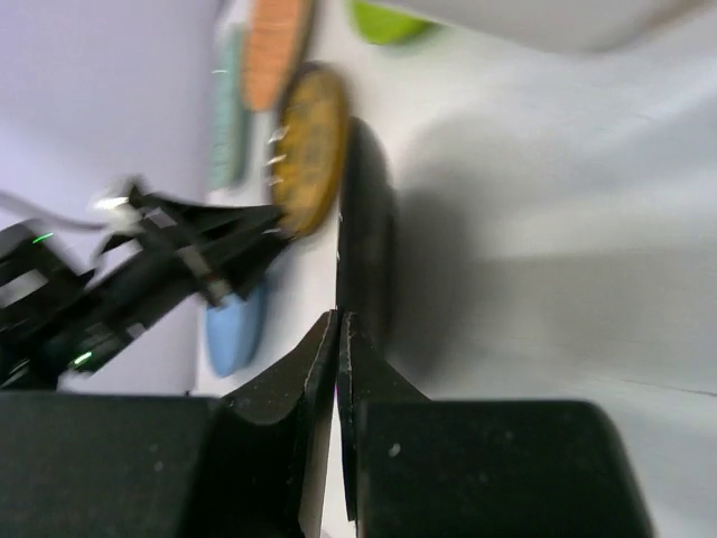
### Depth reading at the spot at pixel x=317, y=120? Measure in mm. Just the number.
350

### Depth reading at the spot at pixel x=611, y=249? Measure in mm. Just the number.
150

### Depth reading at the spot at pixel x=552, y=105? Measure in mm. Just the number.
173

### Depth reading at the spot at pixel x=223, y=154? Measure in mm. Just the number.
594

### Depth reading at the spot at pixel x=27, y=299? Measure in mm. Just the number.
298

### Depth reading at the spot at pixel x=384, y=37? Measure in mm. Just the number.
270

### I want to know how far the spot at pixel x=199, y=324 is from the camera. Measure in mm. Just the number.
788

